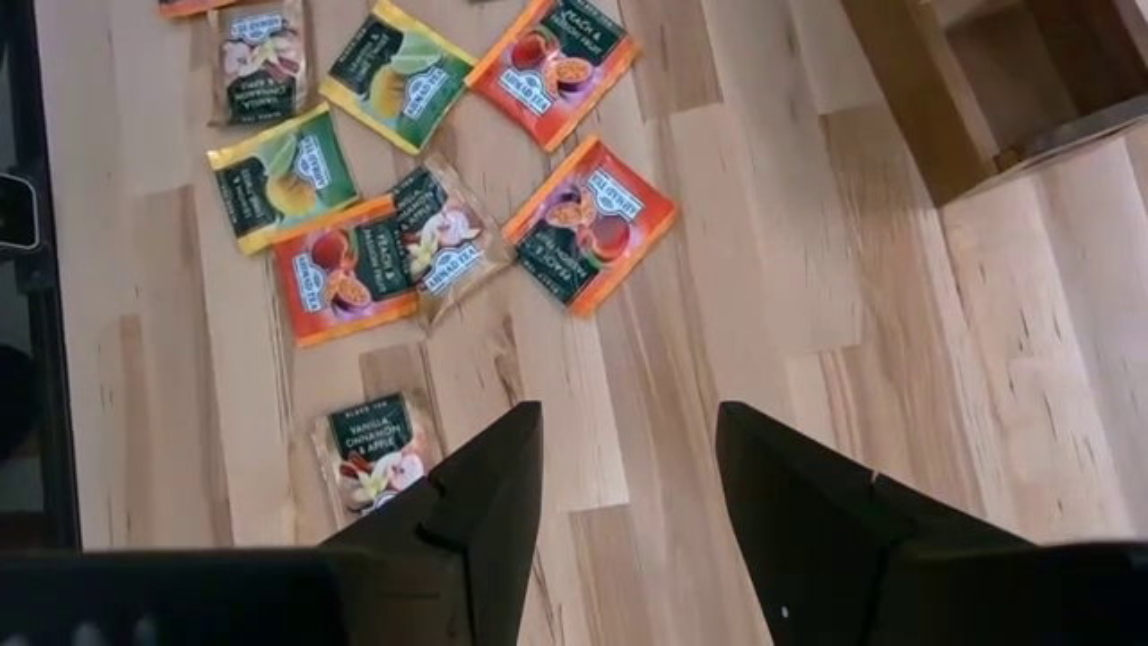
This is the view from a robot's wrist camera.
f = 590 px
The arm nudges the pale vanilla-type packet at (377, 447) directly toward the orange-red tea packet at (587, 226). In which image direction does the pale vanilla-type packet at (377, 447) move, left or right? right
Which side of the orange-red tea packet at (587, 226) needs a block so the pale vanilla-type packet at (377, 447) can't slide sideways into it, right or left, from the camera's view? left
